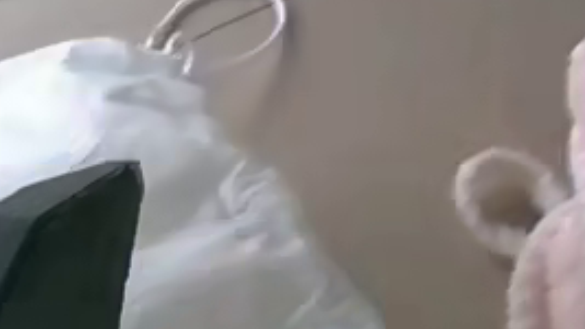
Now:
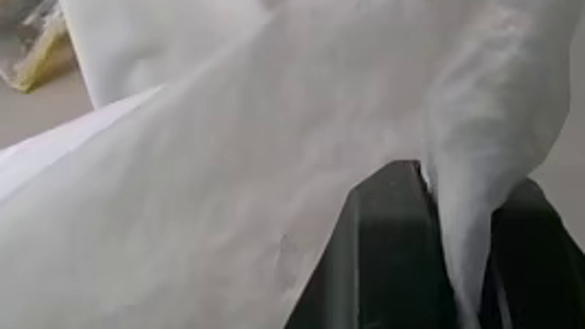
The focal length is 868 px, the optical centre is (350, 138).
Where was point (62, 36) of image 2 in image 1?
out of view
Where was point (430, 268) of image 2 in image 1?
on the gripper
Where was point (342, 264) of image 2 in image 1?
on the gripper
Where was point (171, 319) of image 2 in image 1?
out of view
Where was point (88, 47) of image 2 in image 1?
out of view
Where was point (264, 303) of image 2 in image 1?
out of view
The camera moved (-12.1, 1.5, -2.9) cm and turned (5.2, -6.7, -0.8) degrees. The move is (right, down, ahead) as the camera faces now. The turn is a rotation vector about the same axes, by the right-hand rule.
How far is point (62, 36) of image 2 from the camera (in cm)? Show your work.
Same point in image 1: out of view, so can't triangulate
Depth ~ 38.8 cm
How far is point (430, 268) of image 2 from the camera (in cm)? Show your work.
Same point in image 1: it moves with the camera, so can't triangulate
Depth ~ 7.0 cm
